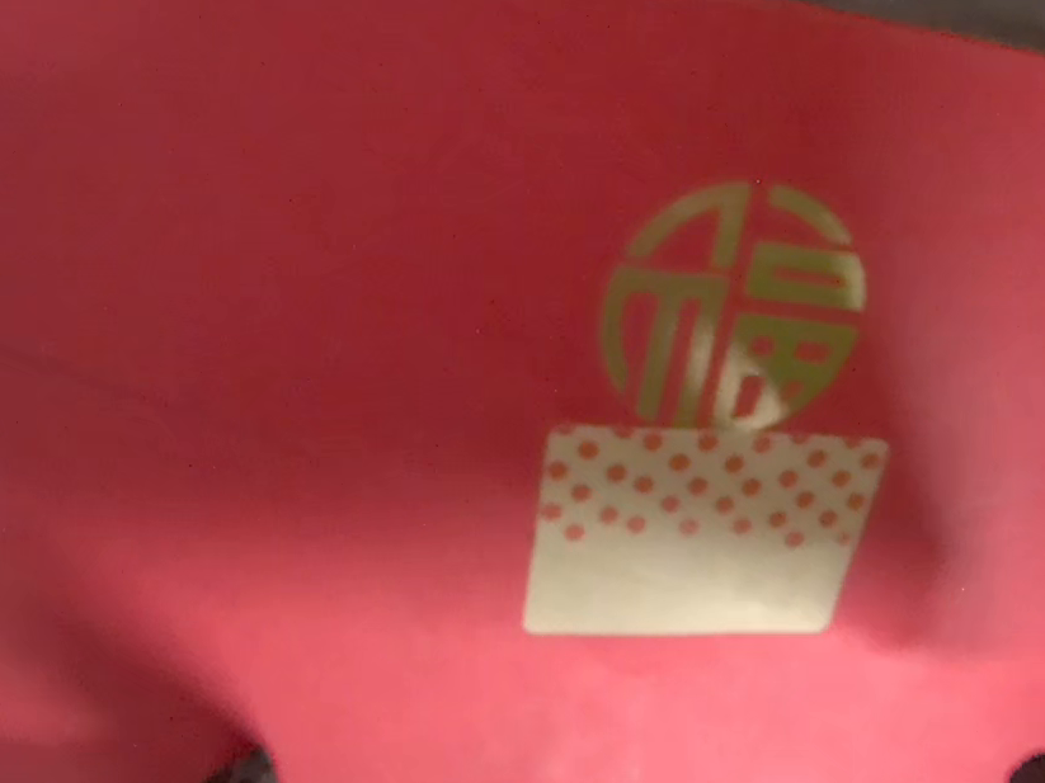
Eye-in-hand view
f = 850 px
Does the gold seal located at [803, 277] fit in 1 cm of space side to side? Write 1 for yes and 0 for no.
0
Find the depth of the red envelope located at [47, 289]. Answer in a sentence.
The camera's distance to the red envelope located at [47, 289] comes out to 6.6 cm.
